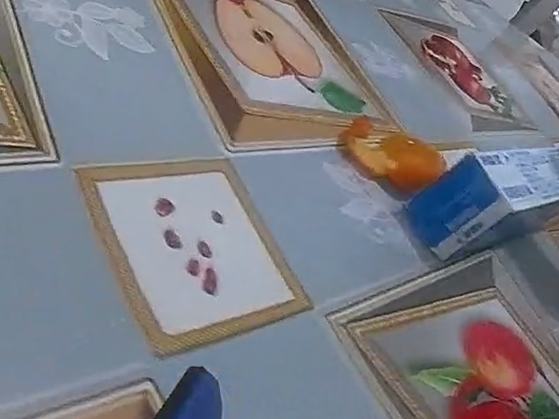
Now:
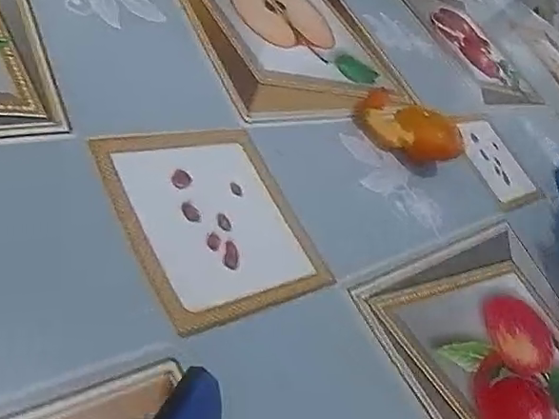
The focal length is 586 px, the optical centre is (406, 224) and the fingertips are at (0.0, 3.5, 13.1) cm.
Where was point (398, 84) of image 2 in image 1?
[384, 112]
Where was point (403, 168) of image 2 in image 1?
[385, 195]
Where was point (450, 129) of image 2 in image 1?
[435, 156]
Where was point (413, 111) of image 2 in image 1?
[398, 139]
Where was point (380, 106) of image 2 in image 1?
[365, 134]
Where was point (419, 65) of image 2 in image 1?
[407, 92]
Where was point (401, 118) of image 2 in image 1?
[385, 146]
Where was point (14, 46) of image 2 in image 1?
[6, 77]
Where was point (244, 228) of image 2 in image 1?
[224, 254]
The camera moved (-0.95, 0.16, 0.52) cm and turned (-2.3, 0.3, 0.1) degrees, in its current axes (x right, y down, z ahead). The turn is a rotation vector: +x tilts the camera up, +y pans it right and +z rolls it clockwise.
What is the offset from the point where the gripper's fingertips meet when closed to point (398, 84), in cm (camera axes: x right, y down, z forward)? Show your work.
Match in image 1: (384, 112)
Lens distortion: small
Corrected for the turn = (384, 112) rotated by (2.3, -0.3, -0.1) degrees = (381, 87)
Disparity in x = 381 - 398 = -17 px
Pixels from centre = 381 - 406 = -25 px
Depth = (focal length × move right - pixels from centre × move ahead) / disparity = (586 × (-0.95) - (-25) × 0.52) / (-17) = (-556.7 - (-13)) / (-17) = -543.7 / (-17) = 32.0 cm
Right of the camera ≈ -0.4 cm
Down from the camera ≈ -7.8 cm
Offset = (right, down, depth) - fingertips = (-0.4, -7.8, 32.0) - (0.0, 3.5, 13.1) = (-0.4, -11.3, 18.9) cm
Would closing now pinch that exact spot? no
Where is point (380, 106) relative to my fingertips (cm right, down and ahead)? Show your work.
Match in image 1: (365, 134)
Lens distortion: small
Corrected for the turn = (365, 134) rotated by (2.3, -0.3, -0.1) degrees = (361, 110)
Disparity in x = 361 - 380 = -19 px
Pixels from centre = 361 - 406 = -45 px
Depth = (focal length × move right - pixels from centre × move ahead) / disparity = (586 × (-0.95) - (-45) × 0.52) / (-19) = (-556.7 - (-23.4)) / (-19) = -533.3 / (-19) = 28.1 cm
Right of the camera = (x - centre x) × depth / focal length = (380 - 406) × 28.1 / 586 = -1.2 cm
Down from the camera = (y - centre y) × depth / focal length = (106 - 224) × 28.1 / 586 = -5.7 cm
Offset = (right, down, depth) - fingertips = (-1.2, -5.7, 28.1) - (0.0, 3.5, 13.1) = (-1.2, -9.2, 15.0) cm
Would closing now pinch that exact spot? no
